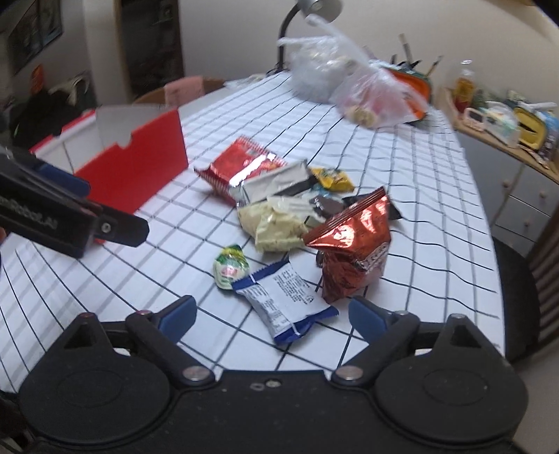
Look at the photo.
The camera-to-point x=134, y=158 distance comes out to 30.2 centimeters.
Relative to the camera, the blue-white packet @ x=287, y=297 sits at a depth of 22.9 centimeters.
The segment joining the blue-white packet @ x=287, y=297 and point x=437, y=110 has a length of 93.1 centimeters.
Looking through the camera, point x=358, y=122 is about 55.4 centimeters away.
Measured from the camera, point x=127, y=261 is 27.4 centimeters away.
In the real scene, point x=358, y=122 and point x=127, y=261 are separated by 55.7 centimeters, point to point.
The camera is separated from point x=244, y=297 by 24.7 centimeters.
